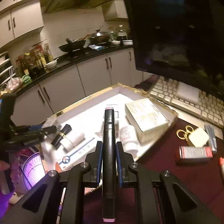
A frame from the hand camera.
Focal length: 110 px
[request] Determine whether the point at (x=189, y=130) or the point at (x=142, y=93) is closer to the camera.
(1) the point at (x=142, y=93)
(2) the point at (x=189, y=130)
[reply] 2
[request] From this vantage point, how far off is the black marker at pixel (x=108, y=146)?
(1) 0.11 m
(2) 0.33 m
(3) 0.57 m
(4) 0.19 m
[reply] 1
[request] Which is more close to camera, the point at (x=131, y=71) or the point at (x=188, y=56)?
(1) the point at (x=188, y=56)
(2) the point at (x=131, y=71)
[reply] 1
[request] What is the distance between the camera and the point at (x=75, y=172)?
(1) 0.07 m
(2) 0.67 m
(3) 0.14 m
(4) 0.31 m
[reply] 1
[request] What's the depth of the point at (x=141, y=121) in this frame?
(1) 0.22 m
(2) 0.12 m
(3) 0.41 m
(4) 0.06 m
[reply] 1
[request] What distance separates the point at (x=126, y=183) from the camera?
(1) 0.04 m
(2) 0.02 m
(3) 0.06 m
[reply] 3
[request] The black marker at pixel (x=108, y=146) and the point at (x=75, y=172): distance?
(1) 0.03 m
(2) 0.09 m
(3) 0.05 m
(4) 0.02 m
[reply] 3
